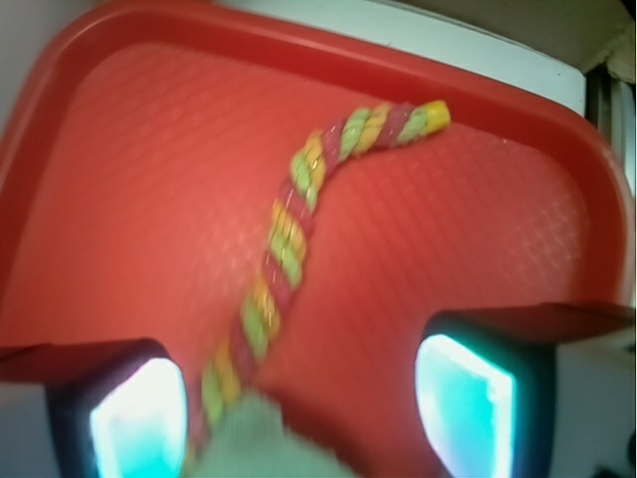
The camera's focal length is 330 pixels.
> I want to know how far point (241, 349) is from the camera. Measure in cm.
It's roughly 13.4 cm from the lens.
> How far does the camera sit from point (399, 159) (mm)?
151 mm, roughly.
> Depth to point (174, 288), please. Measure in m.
0.144 m from the camera.
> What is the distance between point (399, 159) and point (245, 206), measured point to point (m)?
My estimate is 0.074 m.
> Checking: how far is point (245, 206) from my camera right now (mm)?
About 148 mm.
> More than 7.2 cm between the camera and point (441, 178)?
yes
